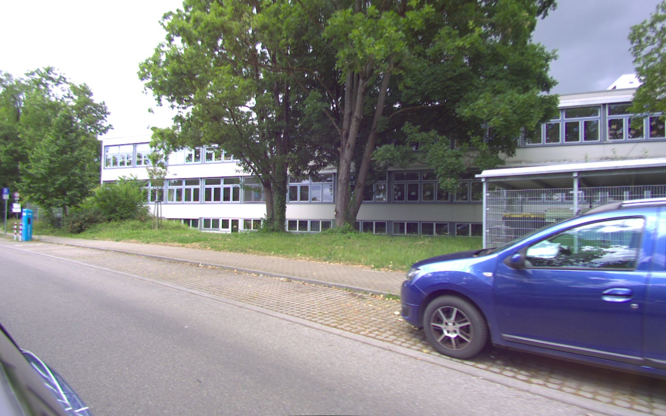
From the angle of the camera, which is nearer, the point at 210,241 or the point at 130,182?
the point at 210,241

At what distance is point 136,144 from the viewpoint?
122 feet

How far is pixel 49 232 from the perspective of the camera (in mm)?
23850

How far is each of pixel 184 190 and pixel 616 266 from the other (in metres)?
36.4

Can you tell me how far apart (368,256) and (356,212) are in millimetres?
7230

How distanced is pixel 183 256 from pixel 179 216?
83.9ft

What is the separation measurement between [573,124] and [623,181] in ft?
68.9

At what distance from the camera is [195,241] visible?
51.1 ft

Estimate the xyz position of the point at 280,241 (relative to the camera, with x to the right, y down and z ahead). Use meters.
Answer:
(-2.02, 1.42, 14.77)

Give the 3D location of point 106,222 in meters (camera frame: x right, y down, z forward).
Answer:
(-15.31, 1.02, 23.93)

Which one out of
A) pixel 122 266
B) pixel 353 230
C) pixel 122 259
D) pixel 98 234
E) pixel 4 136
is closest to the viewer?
pixel 122 266

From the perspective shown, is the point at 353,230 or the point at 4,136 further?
the point at 4,136

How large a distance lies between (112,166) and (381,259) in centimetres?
4011

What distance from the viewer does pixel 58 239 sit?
20.6 meters

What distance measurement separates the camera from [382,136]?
20.0 m

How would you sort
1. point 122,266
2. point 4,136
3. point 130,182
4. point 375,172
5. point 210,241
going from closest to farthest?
point 122,266 → point 210,241 → point 375,172 → point 130,182 → point 4,136

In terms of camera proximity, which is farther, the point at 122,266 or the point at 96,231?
the point at 96,231

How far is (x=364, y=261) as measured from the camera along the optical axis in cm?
933

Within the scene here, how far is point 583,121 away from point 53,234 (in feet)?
120

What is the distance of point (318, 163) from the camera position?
83.1 ft

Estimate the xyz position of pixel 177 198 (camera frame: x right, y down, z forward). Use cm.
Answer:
(-1591, -88, 3656)

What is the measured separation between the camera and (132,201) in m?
25.8

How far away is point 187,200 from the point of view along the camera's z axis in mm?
38173
